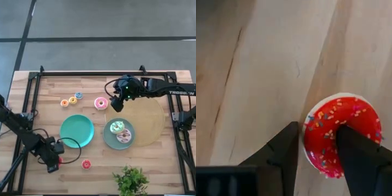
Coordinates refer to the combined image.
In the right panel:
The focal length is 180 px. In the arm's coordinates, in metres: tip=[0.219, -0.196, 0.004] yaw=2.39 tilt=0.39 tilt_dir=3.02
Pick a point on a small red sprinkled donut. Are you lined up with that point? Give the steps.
Small red sprinkled donut: at (344, 117)
Where the gripper would land: (318, 130)
Gap right in the image ~ 0.011 m
Gap up in the image ~ 0.010 m
Image right, in the arm's axes = (cos(yaw), sin(yaw)) = (cos(2.39), sin(2.39)) = (-0.731, 0.683)
Image up, in the arm's axes = (-sin(yaw), cos(yaw)) = (-0.683, -0.731)
Move = gap right * image right + gap up * image up = 0.011 * (-0.731, 0.683) + 0.010 * (-0.683, -0.731) = (-0.015, 0.000) m
New position = tip + move = (0.219, -0.196) + (-0.015, 0.000) = (0.204, -0.196) m
Distance to move = sqrt((-0.015)**2 + 0.000**2) = 0.015 m
Lined up (within 0.02 m)? 0.015 < 0.02, so yes
